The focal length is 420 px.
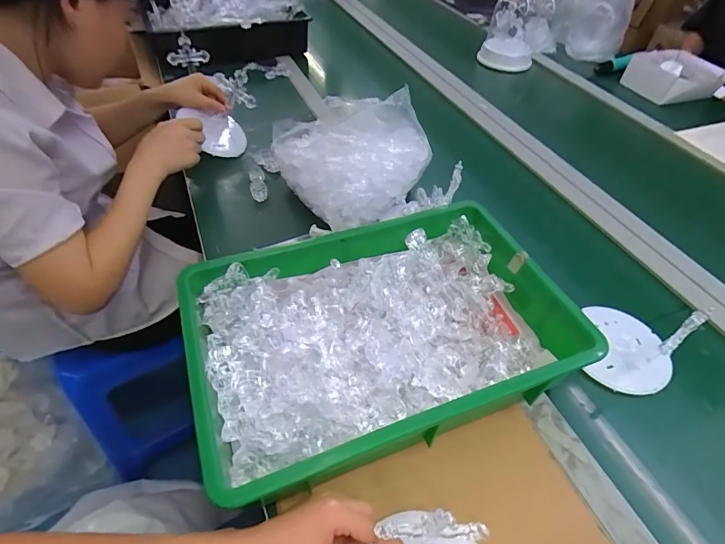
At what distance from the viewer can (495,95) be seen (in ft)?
4.296

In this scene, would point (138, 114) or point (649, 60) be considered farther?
point (649, 60)

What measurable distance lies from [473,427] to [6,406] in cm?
127.0

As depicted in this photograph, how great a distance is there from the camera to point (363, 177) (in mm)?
636

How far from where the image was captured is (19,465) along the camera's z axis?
1.052 m

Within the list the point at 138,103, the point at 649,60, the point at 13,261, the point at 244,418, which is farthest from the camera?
the point at 649,60

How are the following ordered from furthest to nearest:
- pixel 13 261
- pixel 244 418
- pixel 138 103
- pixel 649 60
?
pixel 649 60 → pixel 138 103 → pixel 13 261 → pixel 244 418

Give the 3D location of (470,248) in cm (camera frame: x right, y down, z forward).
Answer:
(14.9, -3.3, 57.5)

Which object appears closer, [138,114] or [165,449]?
[138,114]

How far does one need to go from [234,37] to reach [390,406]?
991mm

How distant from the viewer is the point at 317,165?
2.102ft

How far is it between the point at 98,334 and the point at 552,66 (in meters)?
1.278

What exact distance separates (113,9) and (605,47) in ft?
3.963

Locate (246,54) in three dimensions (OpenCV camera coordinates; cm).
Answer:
(-30.0, -56.5, 108.1)

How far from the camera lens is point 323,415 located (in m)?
0.426

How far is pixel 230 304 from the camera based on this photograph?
0.506 metres

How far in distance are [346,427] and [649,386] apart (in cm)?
38.0

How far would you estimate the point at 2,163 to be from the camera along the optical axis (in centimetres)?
48.1

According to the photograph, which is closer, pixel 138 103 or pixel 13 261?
pixel 13 261

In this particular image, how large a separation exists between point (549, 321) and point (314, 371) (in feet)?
0.969

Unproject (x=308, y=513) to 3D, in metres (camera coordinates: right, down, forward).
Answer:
(-0.042, 0.190, 0.328)

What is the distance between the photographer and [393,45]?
1414 mm

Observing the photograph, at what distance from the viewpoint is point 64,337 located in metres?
0.728
